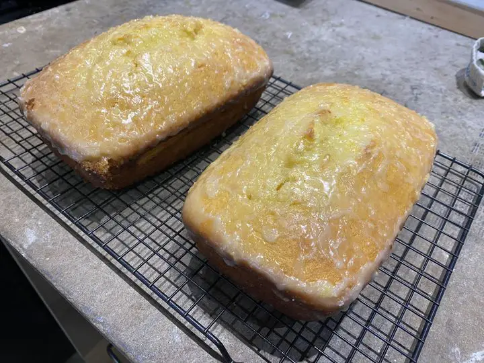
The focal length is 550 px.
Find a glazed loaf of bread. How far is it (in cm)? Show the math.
Position in the image: (312, 197)
Edges: (225, 273), (415, 112)
Size in the image = sqrt((415 - 225)^2 + (273 - 112)^2) = 249 px
Real size ≈ 19.0 cm
Distance from the camera = focal length * real size / size in the image = 550 * 19.0 / 249 = 42.0 cm
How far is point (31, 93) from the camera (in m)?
0.50
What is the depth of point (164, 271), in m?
0.45
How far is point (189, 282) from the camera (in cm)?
44.7
